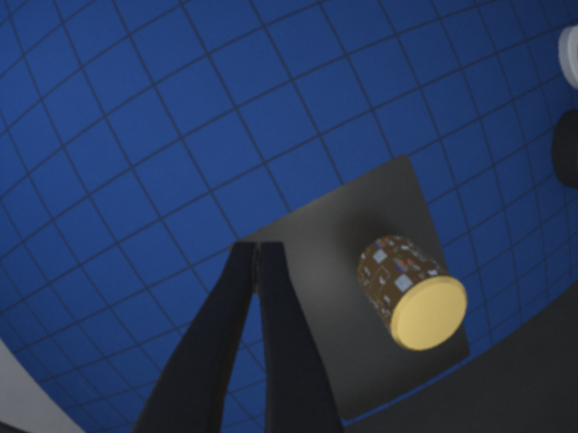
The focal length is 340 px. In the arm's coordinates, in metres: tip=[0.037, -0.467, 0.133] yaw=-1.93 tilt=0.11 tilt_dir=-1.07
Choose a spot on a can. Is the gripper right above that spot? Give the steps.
Can: at (411, 292)
Where the gripper would land: (256, 180)
Error right in the image ≈ 0.118 m
Error up in the image ≈ -0.071 m
Image right, in the arm's axes = (cos(yaw), sin(yaw)) = (cos(-1.93), sin(-1.93)) = (-0.352, -0.936)
Image up, in the arm's axes = (-sin(yaw), cos(yaw)) = (0.936, -0.352)
Move = error right * image right + error up * image up = 0.118 * (-0.352, -0.936) + (-0.071) * (0.936, -0.352) = (-0.108, -0.085) m
New position = tip + move = (0.037, -0.467) + (-0.108, -0.085) = (-0.071, -0.552) m
Distance to move = sqrt((-0.108)^2 + (-0.085)^2) = 0.137 m
Lined up (within 0.02 m)? 0.137 >= 0.02, so no
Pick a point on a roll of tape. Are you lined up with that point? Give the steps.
Roll of tape: at (572, 150)
Where the gripper would land: (256, 180)
Error right in the image ≈ 0.378 m
Error up in the image ≈ 0.043 m
Image right, in the arm's axes = (cos(yaw), sin(yaw)) = (cos(-1.93), sin(-1.93)) = (-0.352, -0.936)
Image up, in the arm's axes = (-sin(yaw), cos(yaw)) = (0.936, -0.352)
Move = error right * image right + error up * image up = 0.378 * (-0.352, -0.936) + 0.043 * (0.936, -0.352) = (-0.093, -0.369) m
New position = tip + move = (0.037, -0.467) + (-0.093, -0.369) = (-0.056, -0.836) m
Distance to move = sqrt((-0.093)^2 + (-0.369)^2) = 0.381 m
Lined up (within 0.02 m)? 0.381 >= 0.02, so no
